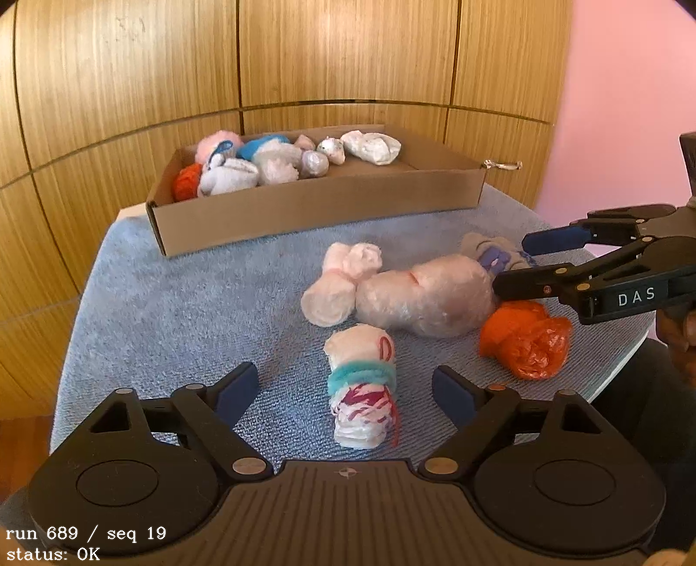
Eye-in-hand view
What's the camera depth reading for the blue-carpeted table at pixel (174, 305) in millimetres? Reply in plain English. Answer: Looks like 192 millimetres.
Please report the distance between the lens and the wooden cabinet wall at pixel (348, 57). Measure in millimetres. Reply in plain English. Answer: 362 millimetres.
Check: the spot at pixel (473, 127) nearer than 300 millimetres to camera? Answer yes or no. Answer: No.
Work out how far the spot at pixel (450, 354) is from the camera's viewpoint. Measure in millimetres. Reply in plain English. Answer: That's 172 millimetres.
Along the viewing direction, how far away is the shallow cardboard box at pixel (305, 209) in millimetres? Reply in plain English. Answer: About 253 millimetres from the camera.
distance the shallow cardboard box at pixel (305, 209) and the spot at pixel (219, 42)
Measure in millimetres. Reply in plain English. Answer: Somewhere around 281 millimetres.
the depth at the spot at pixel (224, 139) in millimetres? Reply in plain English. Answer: Roughly 331 millimetres.
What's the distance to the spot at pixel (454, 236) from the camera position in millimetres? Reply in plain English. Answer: Around 271 millimetres.
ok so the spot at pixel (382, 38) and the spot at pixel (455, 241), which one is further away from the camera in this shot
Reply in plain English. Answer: The spot at pixel (382, 38) lies farther out.
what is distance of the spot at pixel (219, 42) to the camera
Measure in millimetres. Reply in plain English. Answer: It's 293 millimetres away.
